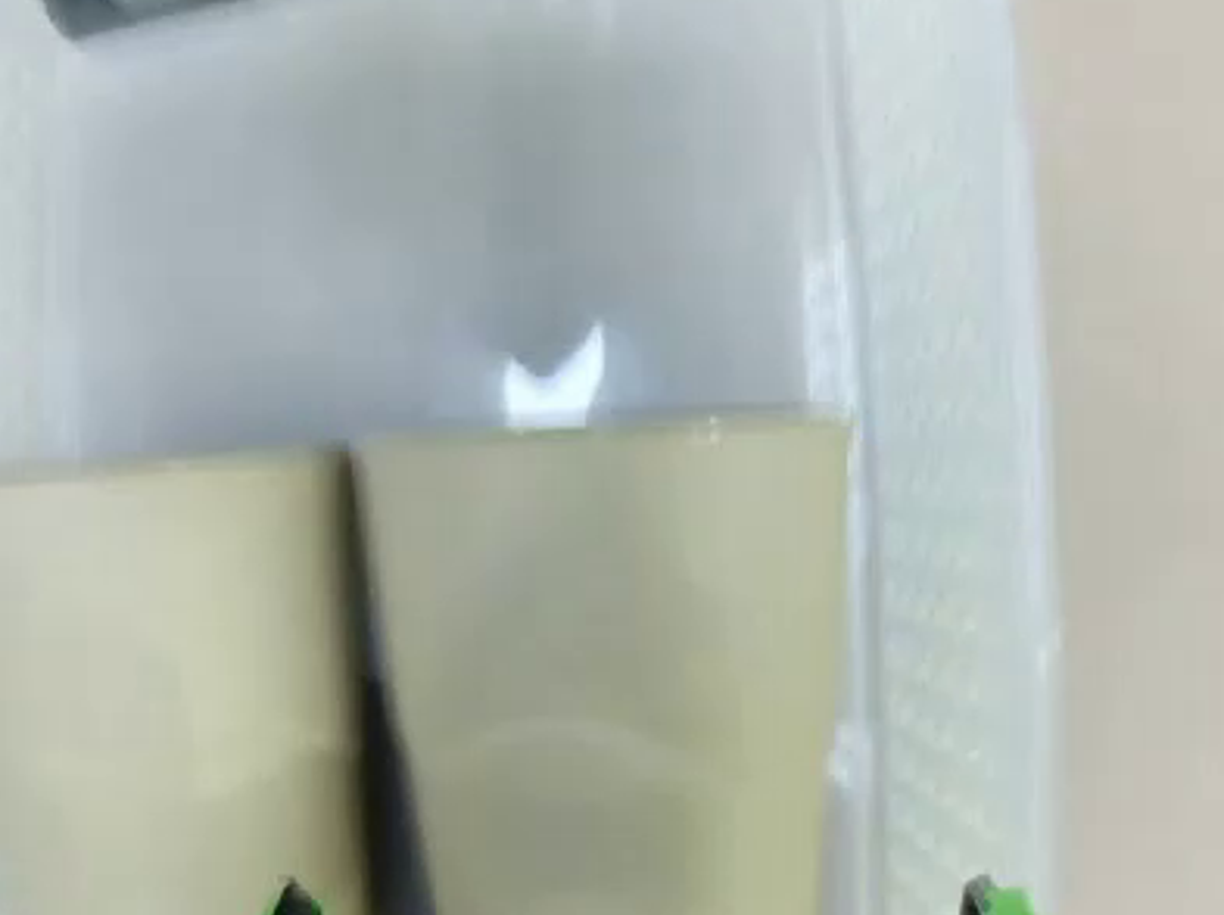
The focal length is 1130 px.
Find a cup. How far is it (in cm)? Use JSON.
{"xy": [612, 605], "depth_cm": 16.3}
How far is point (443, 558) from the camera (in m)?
0.168
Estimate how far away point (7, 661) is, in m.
0.164
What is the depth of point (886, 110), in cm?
24.6
